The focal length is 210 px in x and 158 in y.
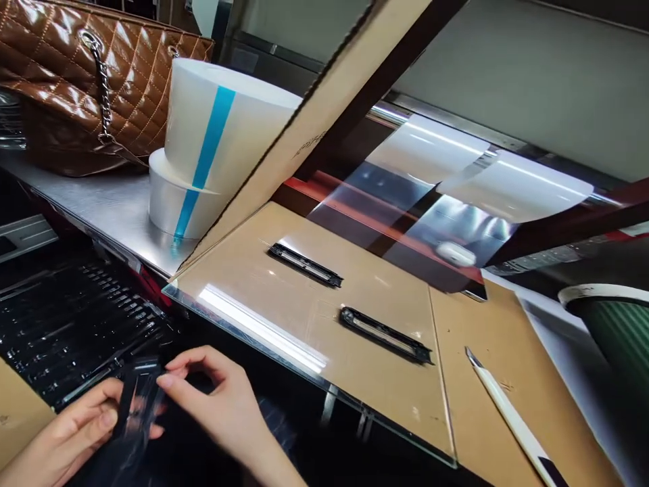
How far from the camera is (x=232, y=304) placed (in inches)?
36.92

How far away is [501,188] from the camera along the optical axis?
16.67 inches

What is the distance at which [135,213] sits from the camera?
0.231 meters

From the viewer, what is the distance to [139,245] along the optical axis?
21.5 cm

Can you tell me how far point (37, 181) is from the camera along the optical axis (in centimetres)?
16.1

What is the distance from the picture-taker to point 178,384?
0.150 meters

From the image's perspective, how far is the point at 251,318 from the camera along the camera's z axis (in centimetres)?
96.3

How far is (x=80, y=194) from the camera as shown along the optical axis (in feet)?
0.628

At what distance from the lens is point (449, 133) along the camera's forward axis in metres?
0.375
